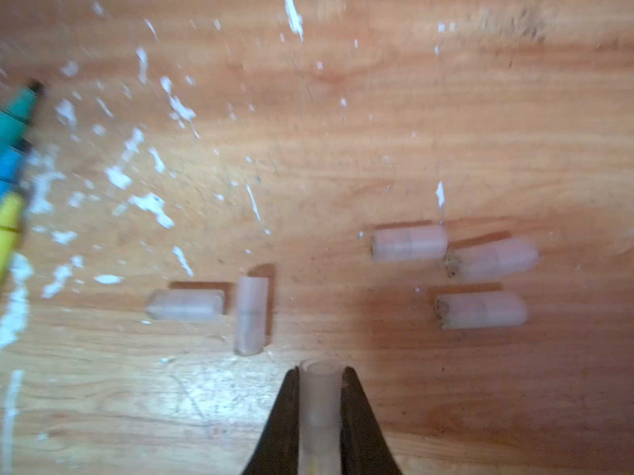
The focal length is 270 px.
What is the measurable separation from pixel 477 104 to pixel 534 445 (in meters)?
0.16

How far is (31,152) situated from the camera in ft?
0.58

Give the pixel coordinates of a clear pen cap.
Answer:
(320, 395)

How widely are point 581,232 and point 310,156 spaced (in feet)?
0.48

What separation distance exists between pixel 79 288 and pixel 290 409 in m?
0.16

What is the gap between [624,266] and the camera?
0.424 feet

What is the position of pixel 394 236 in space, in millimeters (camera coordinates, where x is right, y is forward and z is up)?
(39, 132, 1)

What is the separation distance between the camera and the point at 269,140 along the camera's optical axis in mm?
158

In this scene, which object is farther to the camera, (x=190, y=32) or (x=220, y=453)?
(x=190, y=32)

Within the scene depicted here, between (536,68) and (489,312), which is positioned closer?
(489,312)

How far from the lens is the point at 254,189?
15.6cm

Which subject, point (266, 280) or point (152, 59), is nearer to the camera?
point (266, 280)

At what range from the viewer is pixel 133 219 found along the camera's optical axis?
0.16 meters

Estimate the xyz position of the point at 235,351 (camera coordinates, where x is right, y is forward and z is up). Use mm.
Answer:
(-42, 141, -55)

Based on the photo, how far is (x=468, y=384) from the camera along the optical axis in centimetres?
13.1

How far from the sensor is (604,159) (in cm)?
13.6

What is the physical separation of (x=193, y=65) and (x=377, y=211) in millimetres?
147

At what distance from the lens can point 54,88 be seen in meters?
0.18
